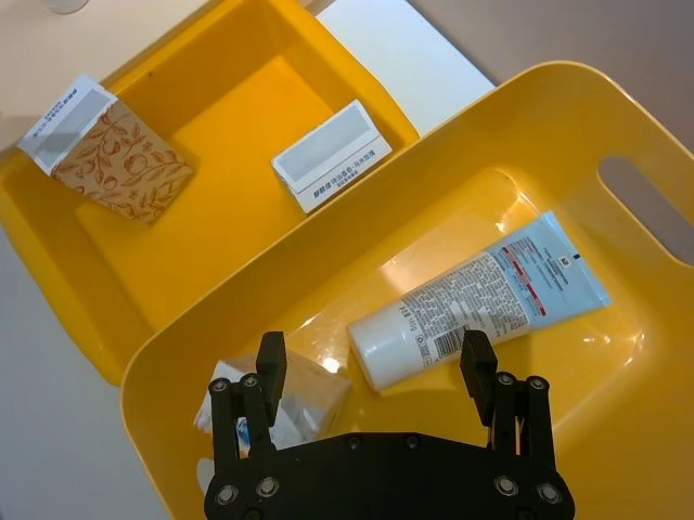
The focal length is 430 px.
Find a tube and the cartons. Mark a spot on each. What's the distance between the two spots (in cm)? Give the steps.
Tube: pixel (477, 302), depth ≈ 28.2 cm
Cartons: pixel (331, 169), depth ≈ 23.4 cm
Difference across the image ≈ 12.3 cm
Depth difference = 28.2 − 23.4 = 4.8 cm
Straight-line distance = √(difference across the image² + depth difference²) = √(12.3² + 4.8²) = 13.2 cm
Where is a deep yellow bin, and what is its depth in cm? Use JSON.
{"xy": [607, 98], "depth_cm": 22.0}
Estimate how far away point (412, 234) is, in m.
0.326
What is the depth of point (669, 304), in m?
0.275
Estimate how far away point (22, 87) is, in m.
0.385
